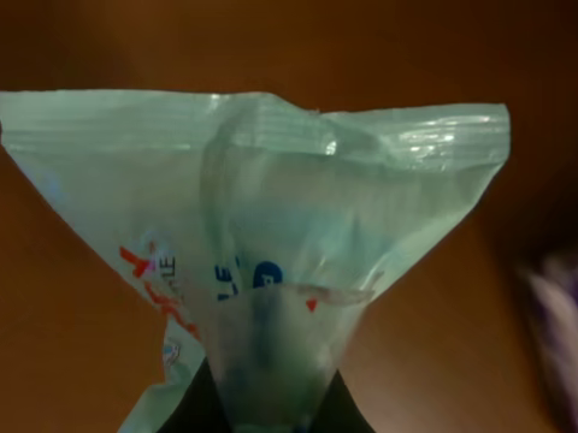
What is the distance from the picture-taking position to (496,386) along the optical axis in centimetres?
26.2

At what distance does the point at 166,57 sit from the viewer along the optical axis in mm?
235

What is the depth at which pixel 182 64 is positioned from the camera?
23.7 cm

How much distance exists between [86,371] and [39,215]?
0.088m

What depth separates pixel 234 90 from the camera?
0.798ft

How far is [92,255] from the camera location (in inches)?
8.29

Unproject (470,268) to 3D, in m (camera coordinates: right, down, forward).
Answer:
(0.121, 0.035, 0.269)

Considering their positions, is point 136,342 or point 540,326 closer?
point 136,342

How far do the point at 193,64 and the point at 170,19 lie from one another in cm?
3.2

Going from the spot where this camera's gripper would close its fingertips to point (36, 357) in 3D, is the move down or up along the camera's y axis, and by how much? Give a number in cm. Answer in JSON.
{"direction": "down", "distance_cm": 4.1}

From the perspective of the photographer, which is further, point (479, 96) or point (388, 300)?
point (479, 96)

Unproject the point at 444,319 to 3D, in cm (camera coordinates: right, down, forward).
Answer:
(10.0, 6.7, 25.9)

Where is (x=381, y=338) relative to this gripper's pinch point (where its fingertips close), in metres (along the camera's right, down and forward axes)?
(0.063, 0.041, 0.152)

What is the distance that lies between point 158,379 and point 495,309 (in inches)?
8.65

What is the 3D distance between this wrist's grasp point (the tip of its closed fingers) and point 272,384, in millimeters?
23

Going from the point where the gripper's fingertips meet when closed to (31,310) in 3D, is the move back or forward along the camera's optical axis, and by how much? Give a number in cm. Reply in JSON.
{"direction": "forward", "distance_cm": 10.5}

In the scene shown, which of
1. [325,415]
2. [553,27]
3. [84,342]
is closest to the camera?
[325,415]

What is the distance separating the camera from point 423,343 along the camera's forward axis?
9.95 inches

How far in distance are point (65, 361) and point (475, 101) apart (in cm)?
31.1

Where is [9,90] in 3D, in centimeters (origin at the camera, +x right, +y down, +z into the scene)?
(-15.9, -7.1, 21.0)

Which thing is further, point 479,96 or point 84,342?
point 479,96

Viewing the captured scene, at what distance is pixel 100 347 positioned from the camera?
206mm

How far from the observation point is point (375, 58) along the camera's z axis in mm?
272

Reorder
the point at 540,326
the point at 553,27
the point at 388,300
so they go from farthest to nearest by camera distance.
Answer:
the point at 553,27
the point at 540,326
the point at 388,300

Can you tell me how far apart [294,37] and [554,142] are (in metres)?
0.207

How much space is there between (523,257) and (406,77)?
150 millimetres

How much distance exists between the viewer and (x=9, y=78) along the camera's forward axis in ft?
0.691
